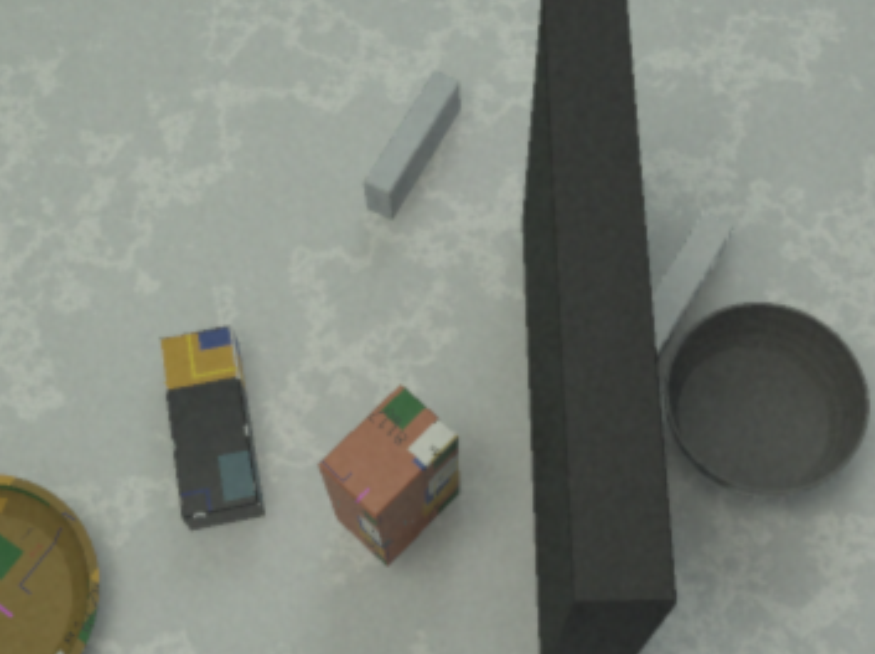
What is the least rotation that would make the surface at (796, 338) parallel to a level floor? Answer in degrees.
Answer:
72 degrees.
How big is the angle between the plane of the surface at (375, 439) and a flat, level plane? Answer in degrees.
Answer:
0 degrees.
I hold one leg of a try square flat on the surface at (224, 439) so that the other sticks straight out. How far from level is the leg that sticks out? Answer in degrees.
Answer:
90 degrees.
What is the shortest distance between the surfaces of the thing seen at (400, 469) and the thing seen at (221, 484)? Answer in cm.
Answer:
2.5 cm.
